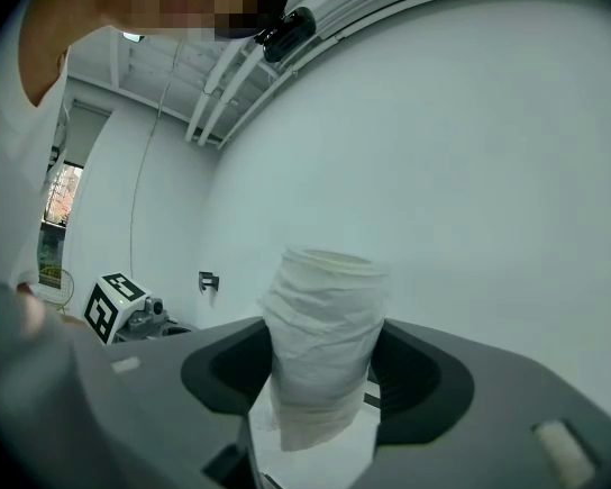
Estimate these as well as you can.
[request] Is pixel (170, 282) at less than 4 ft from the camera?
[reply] Nope.
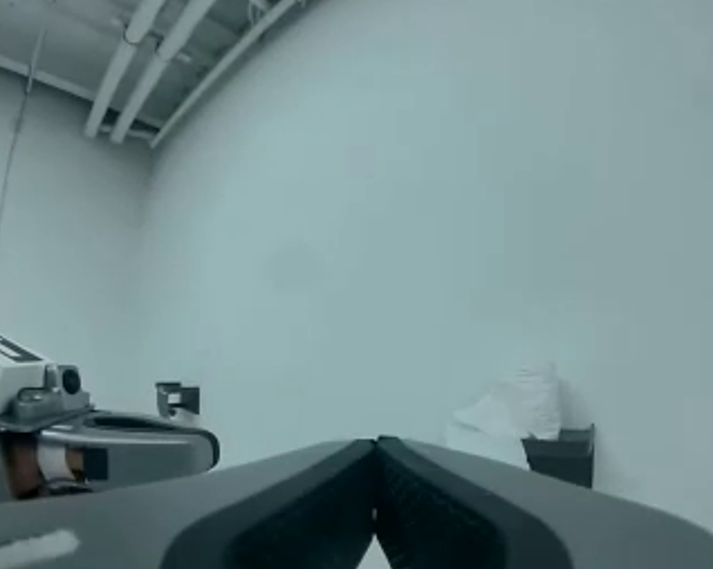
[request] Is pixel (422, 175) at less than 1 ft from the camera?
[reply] Nope.
